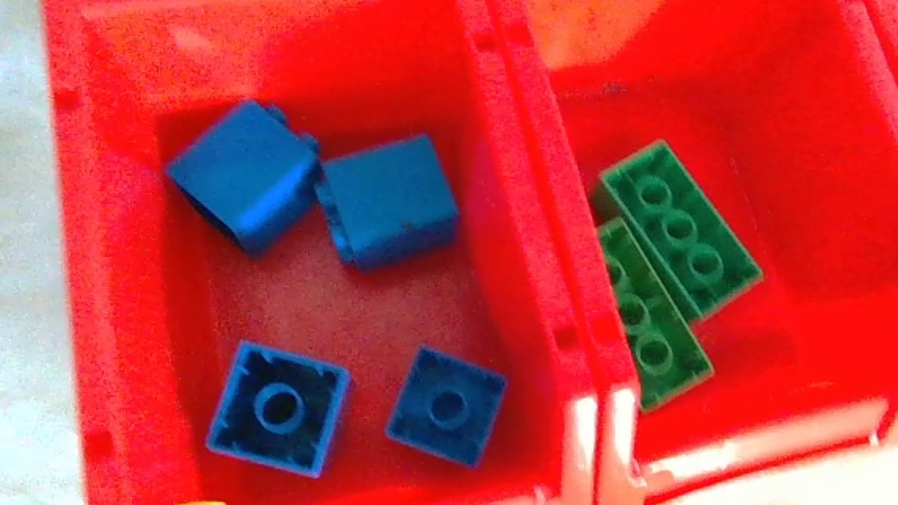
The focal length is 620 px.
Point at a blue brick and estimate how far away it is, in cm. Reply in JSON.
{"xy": [385, 198], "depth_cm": 20.9}
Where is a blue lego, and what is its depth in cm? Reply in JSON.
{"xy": [284, 400], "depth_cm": 18.5}
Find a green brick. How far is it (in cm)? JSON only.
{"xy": [693, 248], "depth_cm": 22.7}
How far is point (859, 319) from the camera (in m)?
0.215
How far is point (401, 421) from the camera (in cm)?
20.4
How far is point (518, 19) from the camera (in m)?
0.179
